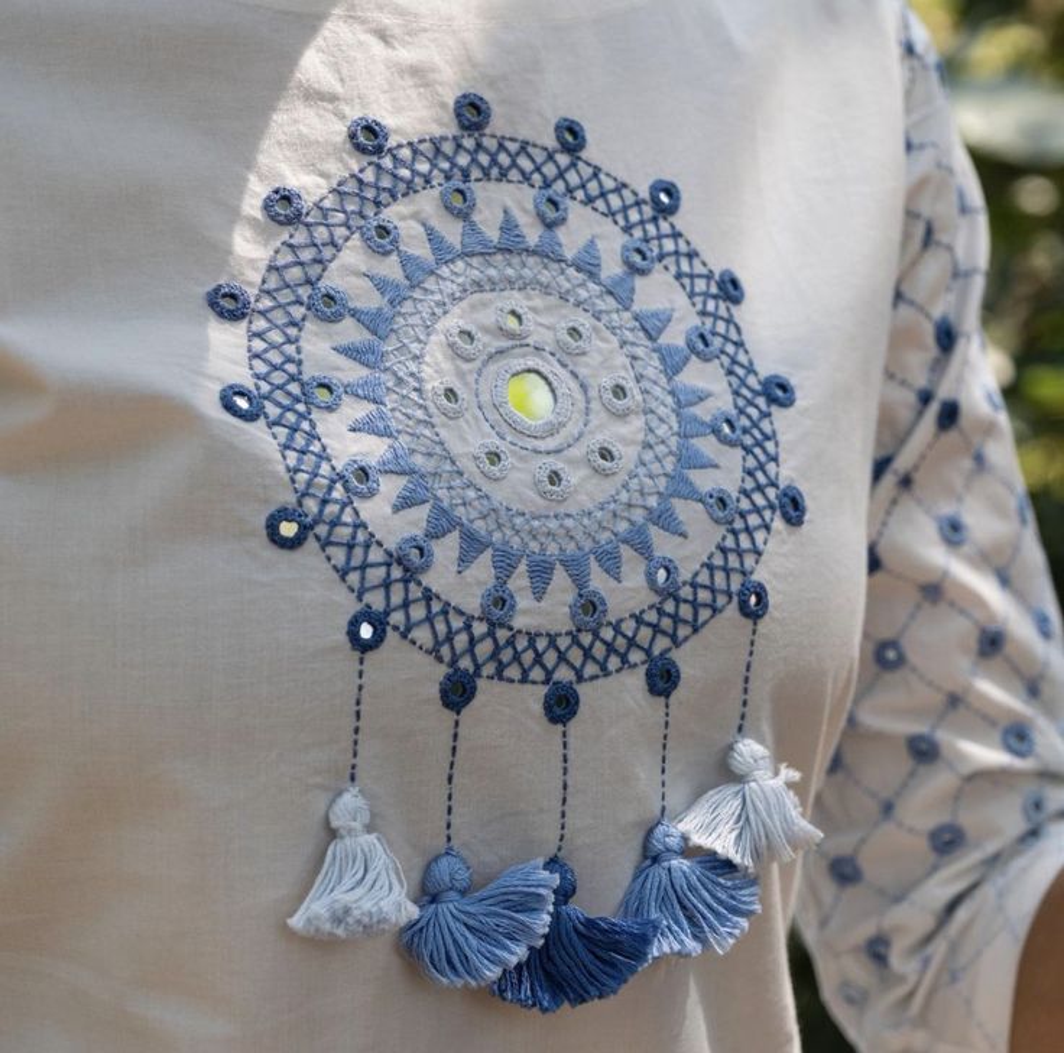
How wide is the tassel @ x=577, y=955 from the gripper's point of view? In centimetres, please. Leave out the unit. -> 4.5
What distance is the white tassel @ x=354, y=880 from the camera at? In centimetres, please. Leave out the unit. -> 70.6
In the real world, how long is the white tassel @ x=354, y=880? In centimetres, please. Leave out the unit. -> 4.3
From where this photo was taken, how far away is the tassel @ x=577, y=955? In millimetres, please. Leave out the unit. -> 744
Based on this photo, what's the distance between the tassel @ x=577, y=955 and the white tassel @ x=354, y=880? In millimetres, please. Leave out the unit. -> 81
